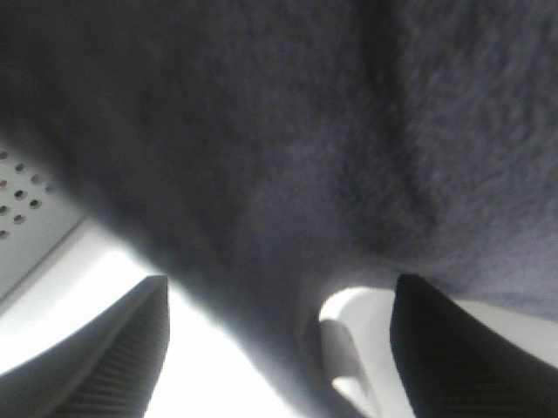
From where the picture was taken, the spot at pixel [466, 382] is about 3.2 in away.
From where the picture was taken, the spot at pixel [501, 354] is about 3.1 in away.
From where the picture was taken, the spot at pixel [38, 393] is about 2.6 in away.
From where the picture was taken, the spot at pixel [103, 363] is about 3.2 in away.
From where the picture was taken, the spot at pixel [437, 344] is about 3.7 in away.
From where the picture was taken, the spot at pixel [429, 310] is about 3.9 in away.
